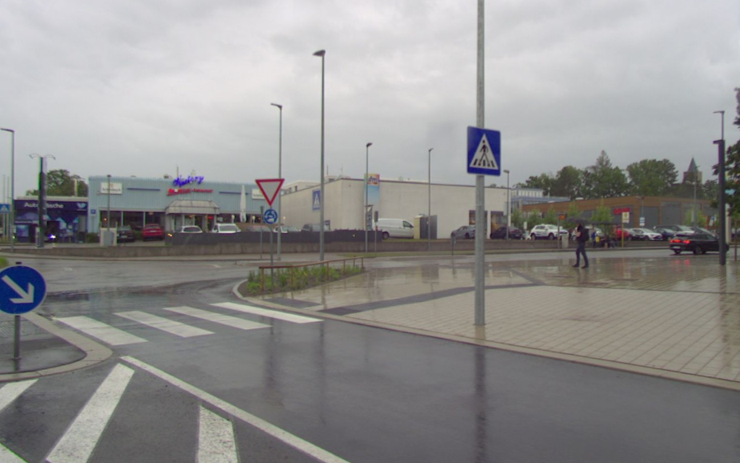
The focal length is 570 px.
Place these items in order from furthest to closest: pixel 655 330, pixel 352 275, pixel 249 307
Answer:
pixel 352 275, pixel 249 307, pixel 655 330

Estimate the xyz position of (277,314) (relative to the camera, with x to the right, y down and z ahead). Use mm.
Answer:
(-1733, 1523, 10858)

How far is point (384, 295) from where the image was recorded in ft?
43.0

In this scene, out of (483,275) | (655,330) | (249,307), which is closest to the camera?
(655,330)

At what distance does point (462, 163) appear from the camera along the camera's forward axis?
8860 millimetres

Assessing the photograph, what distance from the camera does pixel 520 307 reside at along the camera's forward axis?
1019cm

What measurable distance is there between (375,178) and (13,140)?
3338cm

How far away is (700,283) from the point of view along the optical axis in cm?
1284

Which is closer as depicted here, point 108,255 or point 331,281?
point 331,281

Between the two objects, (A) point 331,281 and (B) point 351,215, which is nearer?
(A) point 331,281

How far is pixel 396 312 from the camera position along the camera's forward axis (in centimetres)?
1046

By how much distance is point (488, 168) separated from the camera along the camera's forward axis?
9.03m

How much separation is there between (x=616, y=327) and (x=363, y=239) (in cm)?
3724

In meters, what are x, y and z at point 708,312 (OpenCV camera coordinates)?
(5.43, 1.27, 8.89)

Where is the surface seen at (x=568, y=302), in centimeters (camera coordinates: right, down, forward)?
(374, 129, 1052)

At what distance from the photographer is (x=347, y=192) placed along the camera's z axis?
204ft

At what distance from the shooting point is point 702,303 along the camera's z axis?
976 centimetres

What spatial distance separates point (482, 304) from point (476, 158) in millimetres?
3158

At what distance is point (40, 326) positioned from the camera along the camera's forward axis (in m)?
9.57

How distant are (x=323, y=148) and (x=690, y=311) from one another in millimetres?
14505

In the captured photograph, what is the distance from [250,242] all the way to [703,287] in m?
34.1

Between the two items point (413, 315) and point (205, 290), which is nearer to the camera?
point (413, 315)

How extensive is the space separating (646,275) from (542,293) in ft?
15.4
